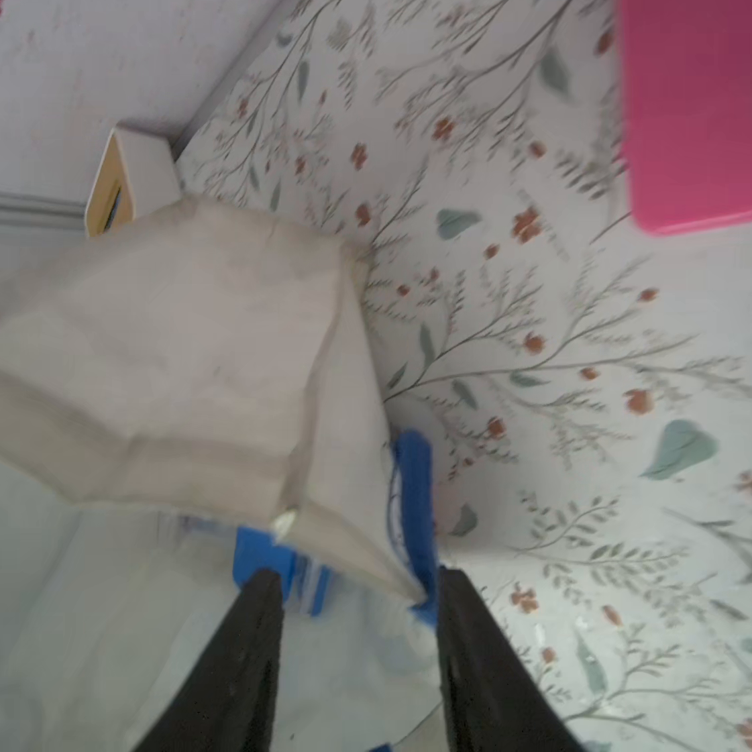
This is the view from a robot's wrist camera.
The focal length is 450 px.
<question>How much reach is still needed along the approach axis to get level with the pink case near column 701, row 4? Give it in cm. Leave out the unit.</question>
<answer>15</answer>
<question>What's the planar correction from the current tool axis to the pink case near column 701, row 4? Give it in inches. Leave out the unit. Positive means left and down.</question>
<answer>-5, -5</answer>
